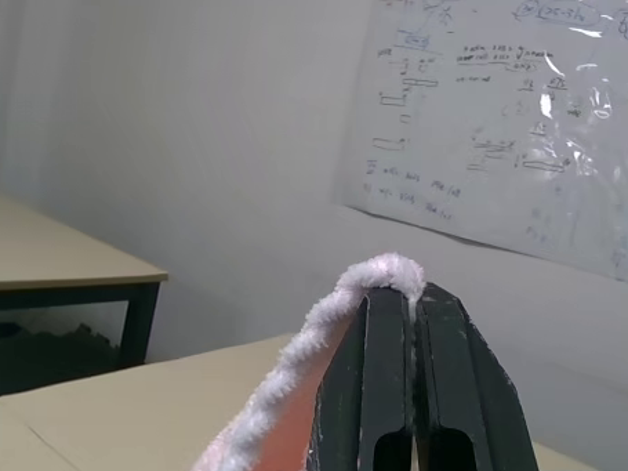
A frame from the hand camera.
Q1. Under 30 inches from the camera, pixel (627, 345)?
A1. no

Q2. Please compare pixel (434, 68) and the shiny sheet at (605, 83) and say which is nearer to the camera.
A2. shiny sheet at (605, 83)

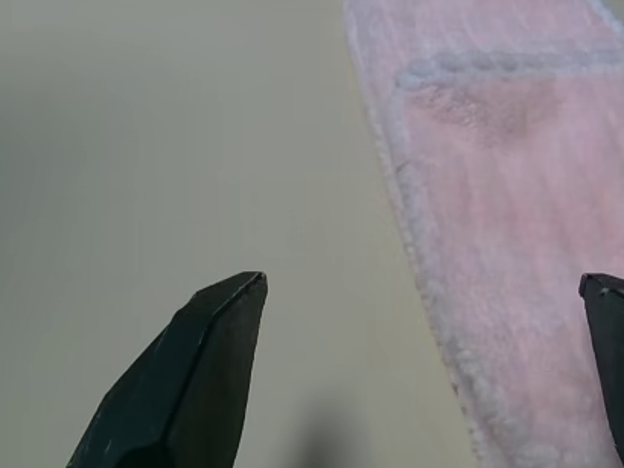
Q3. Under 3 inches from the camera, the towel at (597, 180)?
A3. no

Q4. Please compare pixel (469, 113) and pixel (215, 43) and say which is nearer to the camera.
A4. pixel (469, 113)

